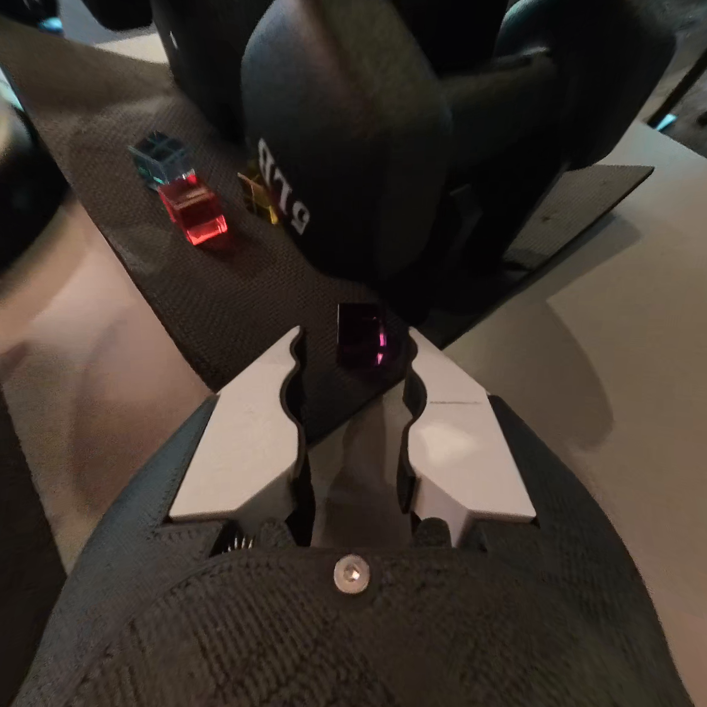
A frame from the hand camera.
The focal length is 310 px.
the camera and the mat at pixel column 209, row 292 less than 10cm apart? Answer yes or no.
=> no
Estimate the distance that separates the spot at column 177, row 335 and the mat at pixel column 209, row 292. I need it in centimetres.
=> 3.1cm
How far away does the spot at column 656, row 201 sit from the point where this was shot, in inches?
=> 10.6in
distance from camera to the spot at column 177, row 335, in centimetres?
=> 16.5cm
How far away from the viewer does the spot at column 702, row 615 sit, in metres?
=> 0.134m
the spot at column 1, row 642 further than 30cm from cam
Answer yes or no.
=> no
